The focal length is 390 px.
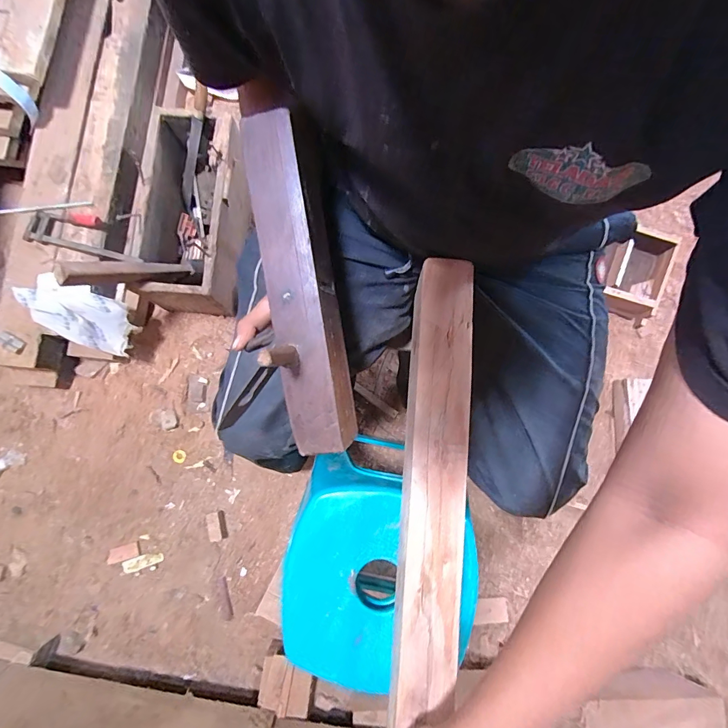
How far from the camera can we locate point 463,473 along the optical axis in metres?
0.394

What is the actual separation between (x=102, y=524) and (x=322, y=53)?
112.3 centimetres

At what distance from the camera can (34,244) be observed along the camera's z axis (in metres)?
0.929

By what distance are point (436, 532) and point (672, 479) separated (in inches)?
8.38

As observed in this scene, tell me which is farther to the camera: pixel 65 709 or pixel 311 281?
pixel 65 709

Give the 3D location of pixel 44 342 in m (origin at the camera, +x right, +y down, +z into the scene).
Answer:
(-0.756, -0.052, 0.915)

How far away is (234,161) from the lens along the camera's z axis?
93.2 cm

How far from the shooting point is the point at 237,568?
945 mm

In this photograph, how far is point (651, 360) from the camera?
1046 mm

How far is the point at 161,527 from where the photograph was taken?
96.3 cm

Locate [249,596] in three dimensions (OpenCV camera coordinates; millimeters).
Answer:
(-277, 563, 936)

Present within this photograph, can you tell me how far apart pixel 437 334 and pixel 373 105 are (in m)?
0.223

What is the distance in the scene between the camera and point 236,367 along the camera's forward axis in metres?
0.490

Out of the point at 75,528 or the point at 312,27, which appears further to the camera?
the point at 75,528

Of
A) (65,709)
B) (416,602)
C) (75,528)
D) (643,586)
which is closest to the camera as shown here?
(643,586)

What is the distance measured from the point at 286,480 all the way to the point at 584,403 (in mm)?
727

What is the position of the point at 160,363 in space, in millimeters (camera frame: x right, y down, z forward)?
(-540, -1, 1025)

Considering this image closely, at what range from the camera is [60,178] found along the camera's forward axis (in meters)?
0.955

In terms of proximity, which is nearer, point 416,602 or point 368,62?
point 368,62

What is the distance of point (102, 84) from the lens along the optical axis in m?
0.999

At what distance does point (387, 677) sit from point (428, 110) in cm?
59.7

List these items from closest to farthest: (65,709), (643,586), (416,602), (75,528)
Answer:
(643,586)
(416,602)
(65,709)
(75,528)

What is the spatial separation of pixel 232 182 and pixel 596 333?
2.753 ft
